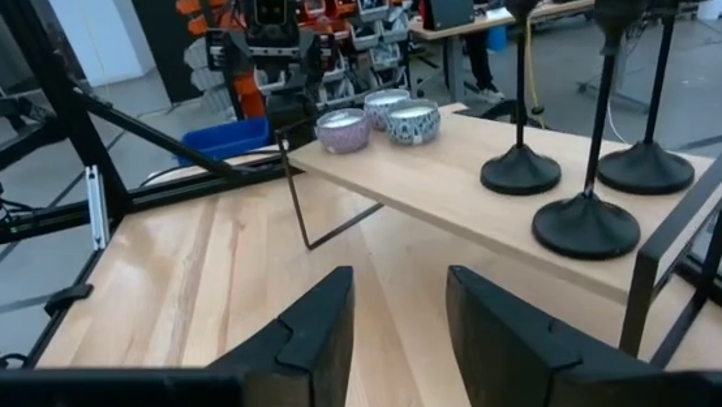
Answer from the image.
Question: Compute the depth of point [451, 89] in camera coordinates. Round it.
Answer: 122 in.

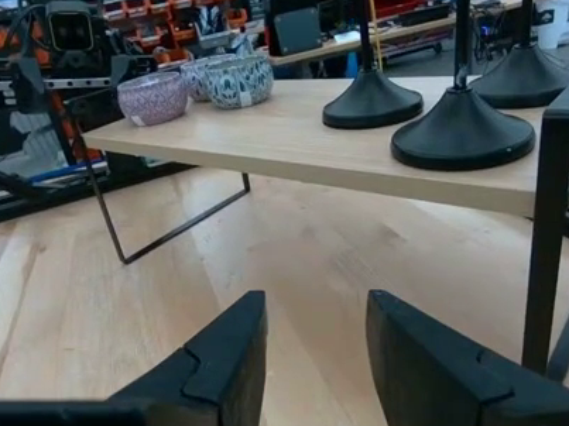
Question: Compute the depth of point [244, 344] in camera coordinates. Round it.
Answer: 3 in.

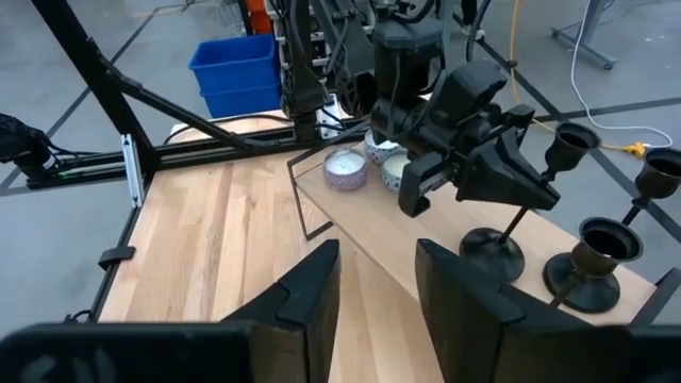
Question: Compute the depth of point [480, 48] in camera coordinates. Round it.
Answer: 130 in.

